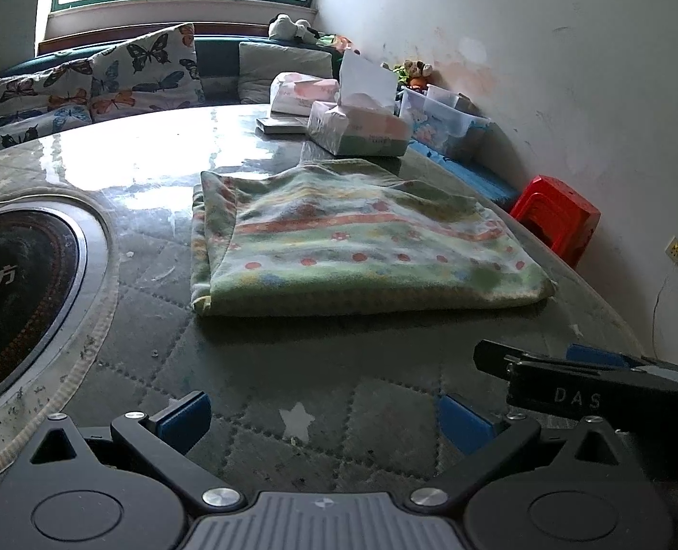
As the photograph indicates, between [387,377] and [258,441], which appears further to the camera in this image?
[387,377]

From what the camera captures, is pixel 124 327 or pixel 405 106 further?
pixel 405 106

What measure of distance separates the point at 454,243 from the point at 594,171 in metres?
1.502

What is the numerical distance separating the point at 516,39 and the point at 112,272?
197.1 cm

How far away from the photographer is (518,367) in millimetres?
136

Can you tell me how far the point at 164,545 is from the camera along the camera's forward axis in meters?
0.039

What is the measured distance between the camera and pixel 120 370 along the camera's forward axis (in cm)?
16.0

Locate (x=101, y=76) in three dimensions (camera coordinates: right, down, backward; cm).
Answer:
(-112.5, -100.5, -124.2)

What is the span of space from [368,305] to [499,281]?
138 millimetres

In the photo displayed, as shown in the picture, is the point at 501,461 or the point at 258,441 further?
the point at 258,441

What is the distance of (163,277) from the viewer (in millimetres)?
218

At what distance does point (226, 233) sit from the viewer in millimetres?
242

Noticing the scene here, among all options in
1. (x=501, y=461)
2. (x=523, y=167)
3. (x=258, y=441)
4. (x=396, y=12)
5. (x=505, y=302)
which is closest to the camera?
(x=501, y=461)

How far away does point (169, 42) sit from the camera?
1384mm

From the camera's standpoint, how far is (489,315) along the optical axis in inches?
10.65

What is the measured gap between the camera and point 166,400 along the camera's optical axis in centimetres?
15.7

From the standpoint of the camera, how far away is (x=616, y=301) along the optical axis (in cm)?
129.1

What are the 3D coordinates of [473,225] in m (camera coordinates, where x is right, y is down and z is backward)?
(0.144, -0.055, -0.360)

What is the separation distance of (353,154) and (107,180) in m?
0.304

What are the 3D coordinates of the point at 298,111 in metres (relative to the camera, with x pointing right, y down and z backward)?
(-0.067, -0.282, -0.564)

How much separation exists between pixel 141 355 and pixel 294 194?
0.179 m

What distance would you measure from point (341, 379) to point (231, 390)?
6.1 cm

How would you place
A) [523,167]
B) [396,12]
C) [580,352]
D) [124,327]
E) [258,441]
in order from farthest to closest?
[396,12] > [523,167] > [580,352] > [124,327] > [258,441]
